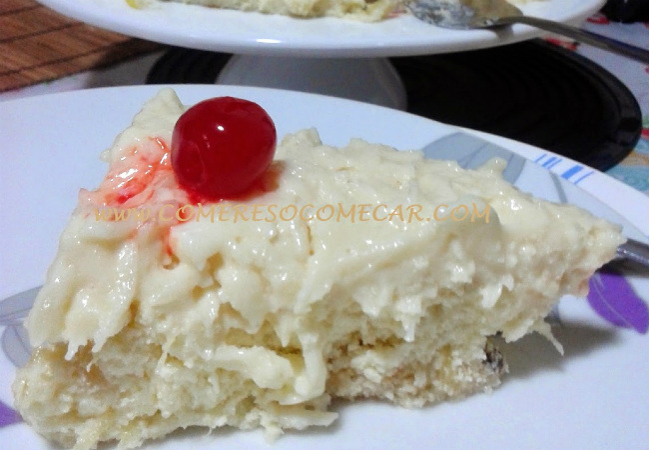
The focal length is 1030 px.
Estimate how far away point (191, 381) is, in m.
0.193
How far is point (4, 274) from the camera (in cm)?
21.4
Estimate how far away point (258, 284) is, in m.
0.190
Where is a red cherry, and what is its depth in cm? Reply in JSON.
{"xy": [222, 147], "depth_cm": 19.5}
